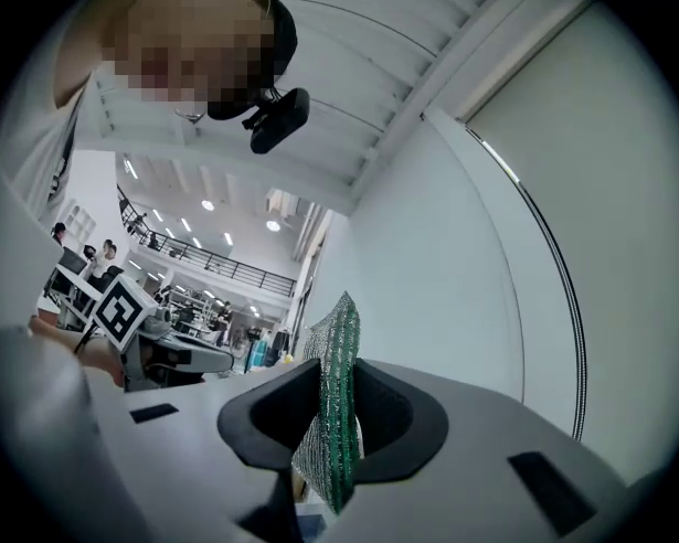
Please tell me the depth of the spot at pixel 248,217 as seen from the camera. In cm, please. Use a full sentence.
From the viewpoint of this photo, the spot at pixel 248,217 is 504.5cm away.

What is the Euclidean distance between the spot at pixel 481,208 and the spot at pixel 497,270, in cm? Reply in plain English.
Straight-line distance, the spot at pixel 481,208 to the spot at pixel 497,270: 19.6cm.

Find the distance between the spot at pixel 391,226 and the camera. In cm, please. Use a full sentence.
The spot at pixel 391,226 is at a depth of 86.5cm.

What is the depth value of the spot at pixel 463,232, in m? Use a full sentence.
From the viewpoint of this photo, the spot at pixel 463,232 is 0.428m away.

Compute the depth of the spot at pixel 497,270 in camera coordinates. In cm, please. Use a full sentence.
Along the camera's viewing axis, the spot at pixel 497,270 is 30.3cm out.

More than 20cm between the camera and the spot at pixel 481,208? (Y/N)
Y

